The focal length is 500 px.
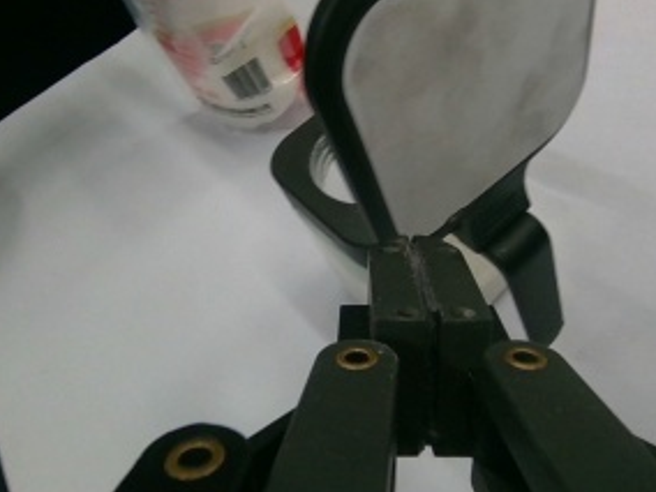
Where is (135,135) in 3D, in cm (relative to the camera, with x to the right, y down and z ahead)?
(-14.8, -8.5, 40.2)

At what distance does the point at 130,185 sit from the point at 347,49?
0.318m

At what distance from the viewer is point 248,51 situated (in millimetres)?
291

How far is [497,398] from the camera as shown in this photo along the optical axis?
0.065 meters

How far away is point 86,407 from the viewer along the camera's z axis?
26.5 cm

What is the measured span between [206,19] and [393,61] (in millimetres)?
231

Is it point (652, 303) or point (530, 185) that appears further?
point (530, 185)

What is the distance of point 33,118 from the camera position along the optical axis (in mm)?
481

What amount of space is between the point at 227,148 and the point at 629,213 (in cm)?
24.8

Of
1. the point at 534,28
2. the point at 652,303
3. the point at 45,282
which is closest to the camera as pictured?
the point at 534,28

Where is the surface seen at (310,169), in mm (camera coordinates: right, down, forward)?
(-6, -27, 178)

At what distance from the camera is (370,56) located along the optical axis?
0.272 feet

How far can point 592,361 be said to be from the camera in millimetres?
182

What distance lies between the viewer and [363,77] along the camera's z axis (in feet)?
0.277

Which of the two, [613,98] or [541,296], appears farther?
[613,98]

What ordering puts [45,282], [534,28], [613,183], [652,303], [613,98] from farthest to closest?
[45,282]
[613,98]
[613,183]
[652,303]
[534,28]

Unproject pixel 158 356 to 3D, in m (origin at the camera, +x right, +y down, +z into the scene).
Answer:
(-0.087, 0.057, 0.266)

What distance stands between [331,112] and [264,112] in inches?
9.52

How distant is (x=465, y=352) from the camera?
7.7cm

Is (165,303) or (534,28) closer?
(534,28)

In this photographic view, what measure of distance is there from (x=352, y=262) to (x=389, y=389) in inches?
3.97

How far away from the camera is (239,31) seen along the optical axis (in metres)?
0.285

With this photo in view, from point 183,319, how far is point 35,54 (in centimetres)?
40.3
